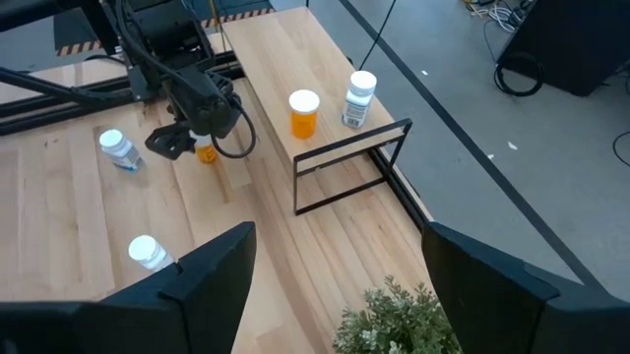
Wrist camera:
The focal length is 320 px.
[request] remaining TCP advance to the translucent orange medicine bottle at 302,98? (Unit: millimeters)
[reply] 391mm
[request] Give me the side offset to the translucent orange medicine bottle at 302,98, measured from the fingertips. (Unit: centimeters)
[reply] 2.6cm left
